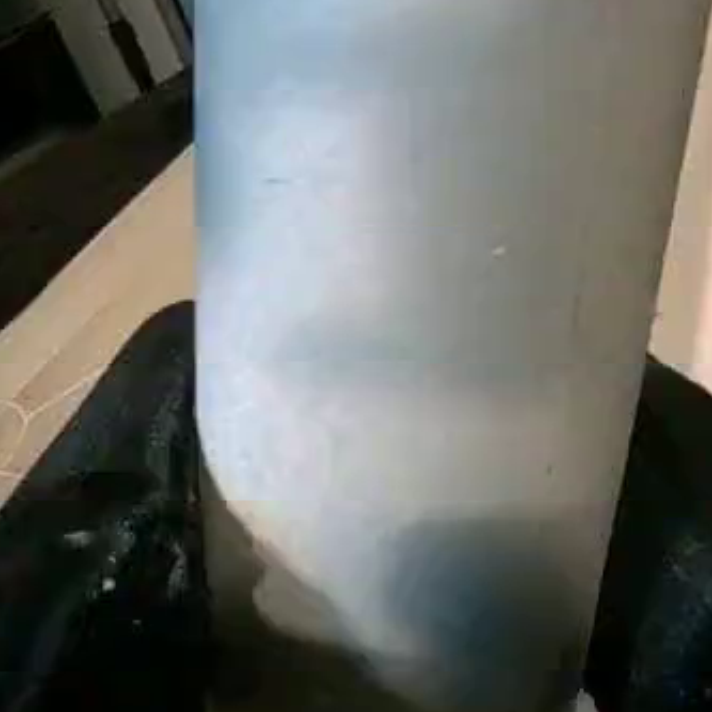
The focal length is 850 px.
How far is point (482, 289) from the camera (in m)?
0.061
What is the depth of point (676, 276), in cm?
28.2
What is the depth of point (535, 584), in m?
0.073
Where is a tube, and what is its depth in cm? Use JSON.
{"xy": [426, 208], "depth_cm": 5.9}
